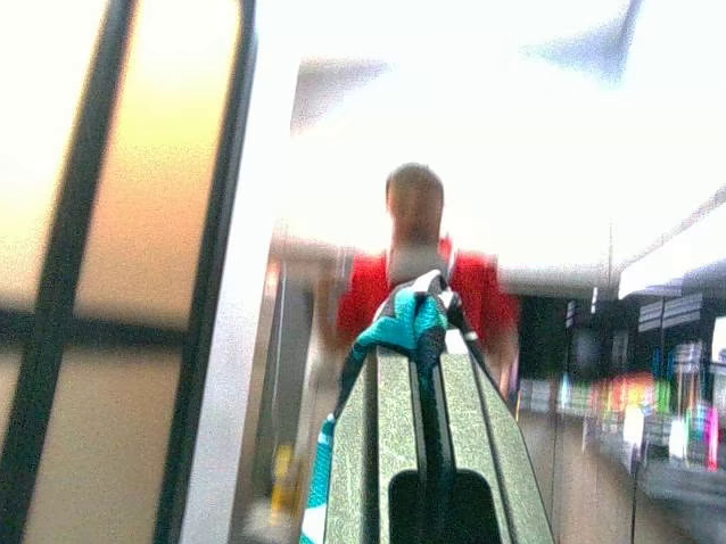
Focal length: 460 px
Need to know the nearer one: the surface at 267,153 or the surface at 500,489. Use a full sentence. Of the surface at 500,489 and the surface at 267,153, the one nearer the lens is the surface at 500,489.
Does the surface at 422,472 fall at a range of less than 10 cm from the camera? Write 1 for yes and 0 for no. 1
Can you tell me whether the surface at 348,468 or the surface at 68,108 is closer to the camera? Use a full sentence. Between the surface at 348,468 and the surface at 68,108, the lens is nearest to the surface at 348,468.
